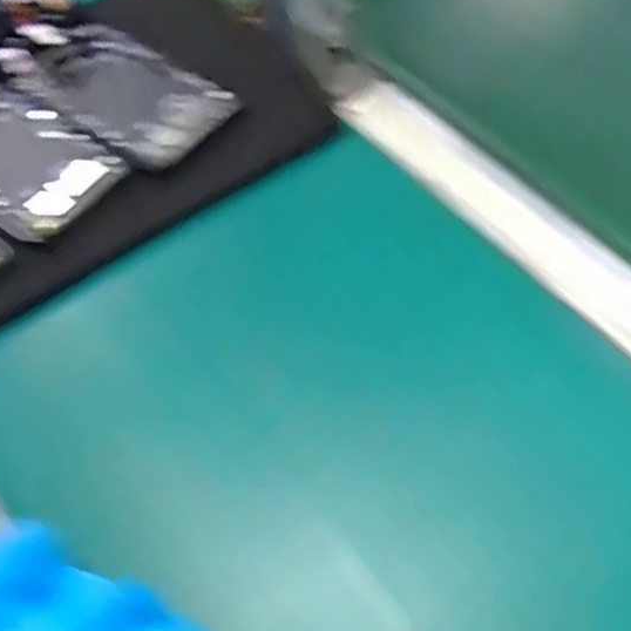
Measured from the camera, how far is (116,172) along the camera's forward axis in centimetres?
50.2

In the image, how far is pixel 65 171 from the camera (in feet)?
1.61

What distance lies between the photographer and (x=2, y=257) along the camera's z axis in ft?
1.54

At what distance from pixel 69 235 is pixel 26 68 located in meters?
0.15

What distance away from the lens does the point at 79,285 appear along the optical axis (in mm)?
475

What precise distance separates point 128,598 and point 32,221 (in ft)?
0.91

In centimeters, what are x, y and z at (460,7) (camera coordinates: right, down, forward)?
(20.8, -44.7, 125.4)

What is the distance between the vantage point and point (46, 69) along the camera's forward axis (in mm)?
556

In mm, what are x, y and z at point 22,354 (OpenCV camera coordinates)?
(-180, 24, 472)

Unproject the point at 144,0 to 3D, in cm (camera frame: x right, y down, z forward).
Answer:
(-12.7, -22.8, 60.3)

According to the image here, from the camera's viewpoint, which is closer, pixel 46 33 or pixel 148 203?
pixel 148 203

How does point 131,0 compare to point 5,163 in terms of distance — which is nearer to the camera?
point 5,163

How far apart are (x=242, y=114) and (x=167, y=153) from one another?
0.175ft

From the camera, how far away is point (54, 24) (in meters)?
0.57

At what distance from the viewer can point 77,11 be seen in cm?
58.4

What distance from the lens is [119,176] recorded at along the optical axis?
50.2 centimetres

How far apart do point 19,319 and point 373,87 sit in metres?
0.27

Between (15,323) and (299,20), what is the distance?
253 mm

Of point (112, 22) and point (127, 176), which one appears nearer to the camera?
point (127, 176)

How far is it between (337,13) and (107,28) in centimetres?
17.7

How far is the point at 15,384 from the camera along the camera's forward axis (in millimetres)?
479
